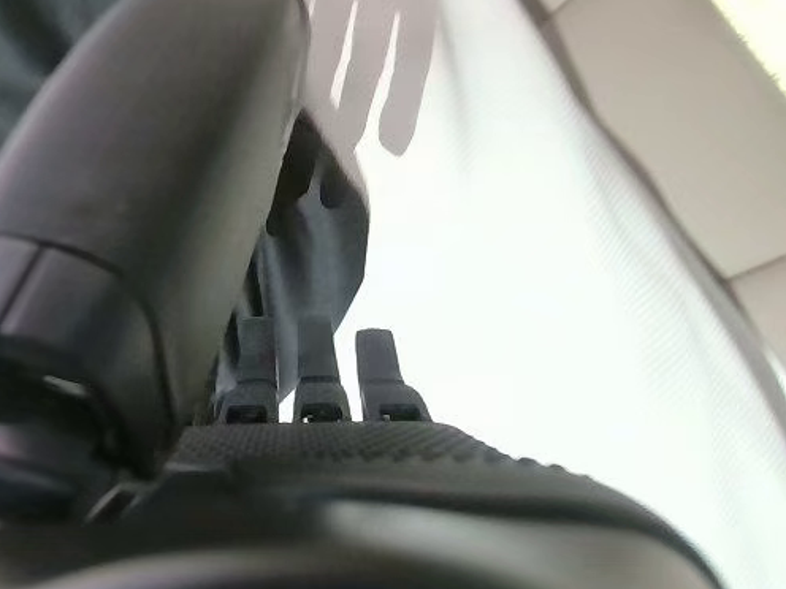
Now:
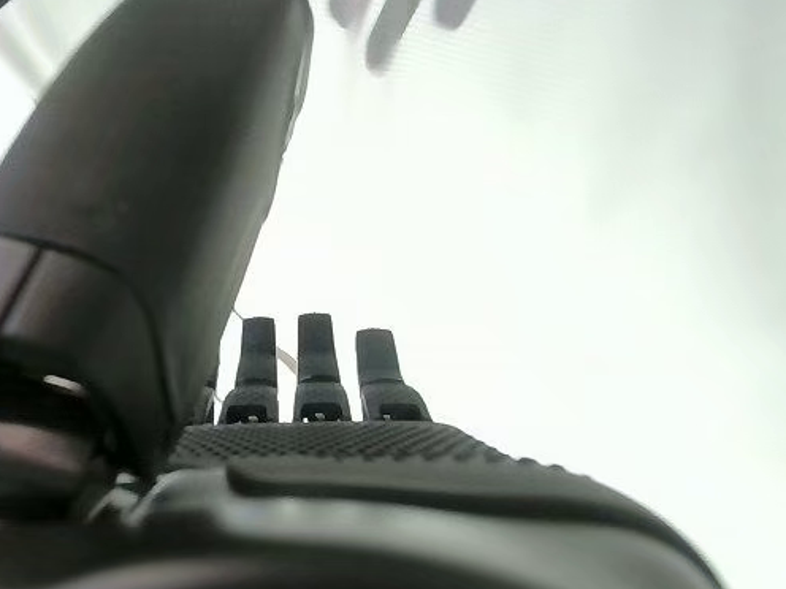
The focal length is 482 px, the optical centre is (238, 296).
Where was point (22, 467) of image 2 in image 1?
on the gripper
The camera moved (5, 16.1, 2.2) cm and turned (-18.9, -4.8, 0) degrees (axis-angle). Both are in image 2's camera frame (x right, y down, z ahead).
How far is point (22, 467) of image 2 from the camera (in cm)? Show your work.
Match in image 1: it moves with the camera, so can't triangulate
Depth by eye ≈ 4.7 cm
